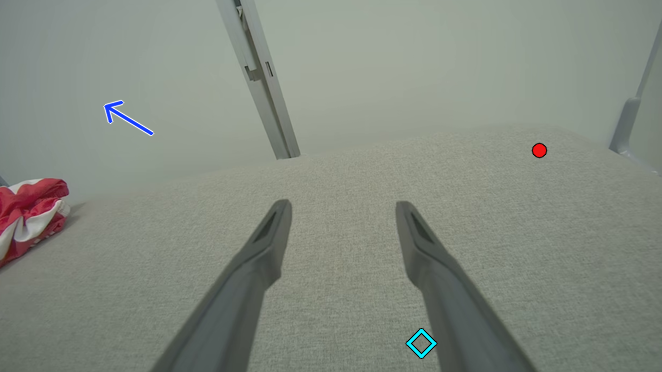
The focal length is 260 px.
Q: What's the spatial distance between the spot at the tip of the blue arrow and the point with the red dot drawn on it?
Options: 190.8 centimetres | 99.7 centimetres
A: 99.7 centimetres
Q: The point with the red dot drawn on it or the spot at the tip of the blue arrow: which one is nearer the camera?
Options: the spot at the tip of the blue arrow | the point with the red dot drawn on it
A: the point with the red dot drawn on it
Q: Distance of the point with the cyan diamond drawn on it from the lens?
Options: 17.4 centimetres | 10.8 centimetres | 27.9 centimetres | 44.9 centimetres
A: 17.4 centimetres
